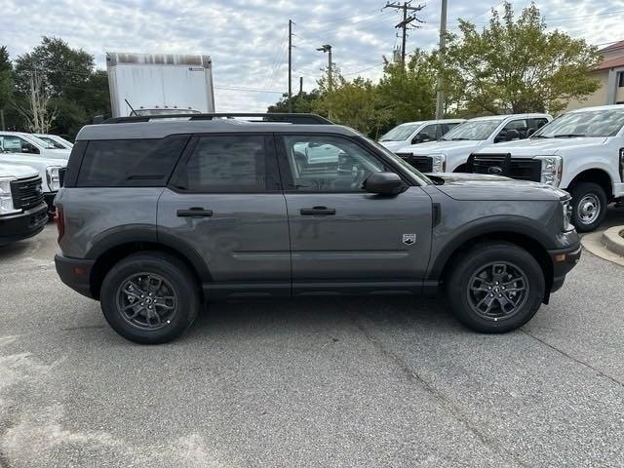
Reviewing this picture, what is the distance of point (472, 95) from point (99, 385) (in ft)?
52.3

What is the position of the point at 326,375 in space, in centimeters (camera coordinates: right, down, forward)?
(10, 101, 346)

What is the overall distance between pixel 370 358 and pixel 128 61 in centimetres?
1095

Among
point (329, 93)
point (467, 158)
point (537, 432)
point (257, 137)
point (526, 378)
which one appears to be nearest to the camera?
point (537, 432)

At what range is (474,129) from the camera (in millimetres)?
11039

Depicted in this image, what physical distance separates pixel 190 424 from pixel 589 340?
3143 mm

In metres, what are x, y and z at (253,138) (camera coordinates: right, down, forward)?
(-0.48, -0.77, 3.95)

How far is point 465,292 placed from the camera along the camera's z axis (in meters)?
3.98

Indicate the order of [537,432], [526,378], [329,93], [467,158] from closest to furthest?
1. [537,432]
2. [526,378]
3. [467,158]
4. [329,93]

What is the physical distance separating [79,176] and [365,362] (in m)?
2.69

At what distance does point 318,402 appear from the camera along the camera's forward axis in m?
3.13

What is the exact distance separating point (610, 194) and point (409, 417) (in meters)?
6.51

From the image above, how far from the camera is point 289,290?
399cm

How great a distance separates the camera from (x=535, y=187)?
409cm

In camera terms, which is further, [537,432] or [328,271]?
[328,271]

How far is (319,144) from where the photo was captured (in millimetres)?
4016

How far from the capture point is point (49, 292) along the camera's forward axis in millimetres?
5492

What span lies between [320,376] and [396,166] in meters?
1.77

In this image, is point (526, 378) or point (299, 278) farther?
point (299, 278)

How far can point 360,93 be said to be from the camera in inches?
1122

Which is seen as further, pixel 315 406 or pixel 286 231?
pixel 286 231

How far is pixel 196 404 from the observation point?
10.3ft

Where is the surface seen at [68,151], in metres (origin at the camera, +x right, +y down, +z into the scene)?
(-6.34, -2.15, 12.70)
